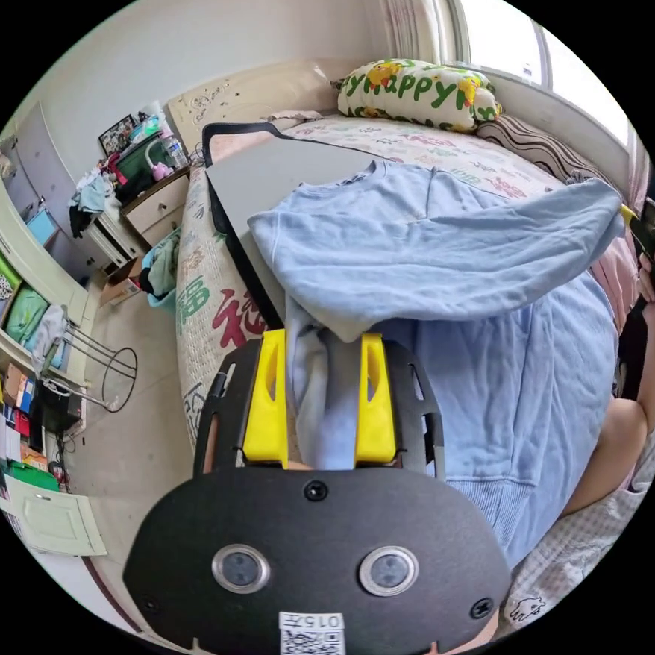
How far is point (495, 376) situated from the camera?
0.16 meters

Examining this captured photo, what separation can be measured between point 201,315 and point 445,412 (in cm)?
34.1

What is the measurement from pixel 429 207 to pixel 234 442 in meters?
0.41

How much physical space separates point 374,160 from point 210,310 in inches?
19.93

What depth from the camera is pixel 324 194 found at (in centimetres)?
37.7

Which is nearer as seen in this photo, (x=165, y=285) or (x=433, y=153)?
(x=433, y=153)

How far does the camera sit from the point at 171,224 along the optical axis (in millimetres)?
1179

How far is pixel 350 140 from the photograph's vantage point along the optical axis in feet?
2.22

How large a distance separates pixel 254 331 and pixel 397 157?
0.67 metres

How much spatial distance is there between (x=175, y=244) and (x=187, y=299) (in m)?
0.67

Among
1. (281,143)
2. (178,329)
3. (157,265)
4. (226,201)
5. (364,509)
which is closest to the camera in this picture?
(364,509)

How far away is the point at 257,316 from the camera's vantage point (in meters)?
0.27

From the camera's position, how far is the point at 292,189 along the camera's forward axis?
43.4cm

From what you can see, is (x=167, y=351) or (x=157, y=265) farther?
(x=167, y=351)

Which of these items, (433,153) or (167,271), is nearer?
(433,153)

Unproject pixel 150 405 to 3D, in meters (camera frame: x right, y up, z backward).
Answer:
(-0.864, -0.385, -0.753)

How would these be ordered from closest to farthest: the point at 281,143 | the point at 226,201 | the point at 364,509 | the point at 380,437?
the point at 364,509 < the point at 380,437 < the point at 226,201 < the point at 281,143

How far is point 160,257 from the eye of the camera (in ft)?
2.21

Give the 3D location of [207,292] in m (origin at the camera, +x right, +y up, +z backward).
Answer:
(-0.203, 0.059, -0.317)

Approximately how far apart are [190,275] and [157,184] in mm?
1394

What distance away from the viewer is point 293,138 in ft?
2.80

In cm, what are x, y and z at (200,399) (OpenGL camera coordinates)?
(-16.1, -9.2, -22.6)

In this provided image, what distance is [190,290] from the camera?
33.8 cm
